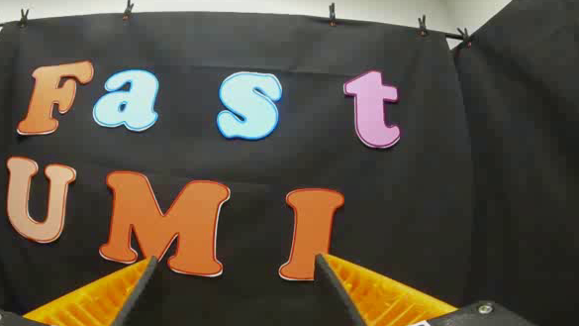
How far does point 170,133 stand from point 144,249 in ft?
1.213

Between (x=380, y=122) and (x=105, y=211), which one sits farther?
(x=380, y=122)

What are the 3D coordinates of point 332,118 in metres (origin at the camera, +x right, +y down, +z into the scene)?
(0.125, -0.142, 0.900)

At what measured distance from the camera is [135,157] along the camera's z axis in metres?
0.795

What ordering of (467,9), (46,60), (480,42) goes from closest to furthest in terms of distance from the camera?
(46,60) < (480,42) < (467,9)

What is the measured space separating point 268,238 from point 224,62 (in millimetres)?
591

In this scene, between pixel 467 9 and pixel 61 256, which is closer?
pixel 61 256

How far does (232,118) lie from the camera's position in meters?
0.858

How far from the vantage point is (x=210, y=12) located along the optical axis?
0.938 meters

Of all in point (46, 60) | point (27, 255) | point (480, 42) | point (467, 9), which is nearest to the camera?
point (27, 255)

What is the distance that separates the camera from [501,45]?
34.58 inches

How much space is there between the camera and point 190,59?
88.2 cm

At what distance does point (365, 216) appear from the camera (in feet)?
2.814

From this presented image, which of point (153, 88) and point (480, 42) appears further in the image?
point (480, 42)

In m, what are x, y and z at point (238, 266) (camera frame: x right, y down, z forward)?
(-0.124, 0.309, 0.788)

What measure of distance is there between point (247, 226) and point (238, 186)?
0.398ft

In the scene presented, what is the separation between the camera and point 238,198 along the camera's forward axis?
2.677 feet

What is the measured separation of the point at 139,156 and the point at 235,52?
464mm

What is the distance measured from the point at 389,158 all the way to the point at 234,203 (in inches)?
18.32

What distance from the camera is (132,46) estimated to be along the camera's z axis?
85.8 cm

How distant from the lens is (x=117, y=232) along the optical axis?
0.745 meters

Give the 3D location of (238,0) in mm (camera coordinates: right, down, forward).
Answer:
(-321, -1260, 1897)

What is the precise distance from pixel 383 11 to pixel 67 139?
2256mm
